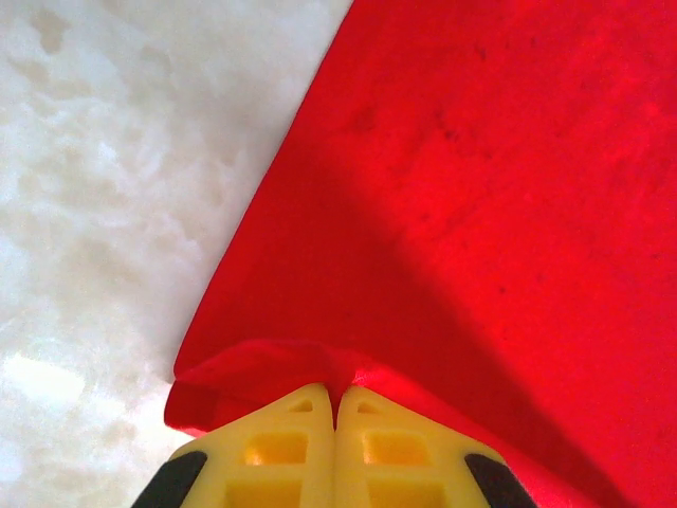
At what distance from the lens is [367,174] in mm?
185

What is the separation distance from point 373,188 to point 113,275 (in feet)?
0.37

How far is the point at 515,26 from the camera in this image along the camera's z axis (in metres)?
0.19

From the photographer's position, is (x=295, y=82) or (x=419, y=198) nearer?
(x=295, y=82)

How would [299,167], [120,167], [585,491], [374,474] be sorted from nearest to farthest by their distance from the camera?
[374,474] → [120,167] → [299,167] → [585,491]

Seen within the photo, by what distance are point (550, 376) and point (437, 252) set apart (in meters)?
0.11

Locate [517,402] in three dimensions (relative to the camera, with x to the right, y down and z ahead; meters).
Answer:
(0.105, 0.081, 0.232)

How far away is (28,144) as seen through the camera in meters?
0.15

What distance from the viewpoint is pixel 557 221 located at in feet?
0.72

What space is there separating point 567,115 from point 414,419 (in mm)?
200

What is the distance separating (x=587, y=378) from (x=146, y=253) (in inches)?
9.77

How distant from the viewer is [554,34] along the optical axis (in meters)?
0.20

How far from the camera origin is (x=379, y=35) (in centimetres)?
17.4

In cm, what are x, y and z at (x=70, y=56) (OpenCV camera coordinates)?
(-9.2, -7.1, 14.5)

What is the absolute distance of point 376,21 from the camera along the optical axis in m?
0.17

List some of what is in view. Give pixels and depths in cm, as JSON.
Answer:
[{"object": "shirt", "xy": [508, 189], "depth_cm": 20.8}]

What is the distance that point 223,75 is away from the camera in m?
0.16

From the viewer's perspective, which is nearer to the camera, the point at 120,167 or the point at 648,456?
the point at 120,167
